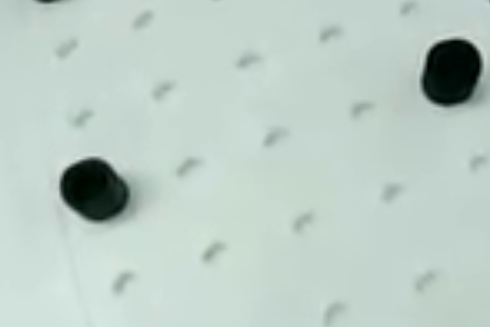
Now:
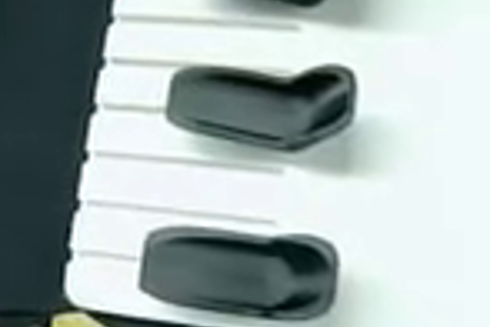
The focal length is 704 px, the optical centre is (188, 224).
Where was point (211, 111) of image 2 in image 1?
out of view
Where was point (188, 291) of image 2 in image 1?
out of view
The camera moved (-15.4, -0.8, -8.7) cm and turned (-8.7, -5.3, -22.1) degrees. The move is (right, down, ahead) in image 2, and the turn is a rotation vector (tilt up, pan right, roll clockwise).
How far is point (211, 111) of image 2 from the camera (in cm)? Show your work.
Same point in image 1: out of view, so can't triangulate
Estimated depth ≈ 24.8 cm
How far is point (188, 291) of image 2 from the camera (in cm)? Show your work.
Same point in image 1: out of view, so can't triangulate
Estimated depth ≈ 23.9 cm
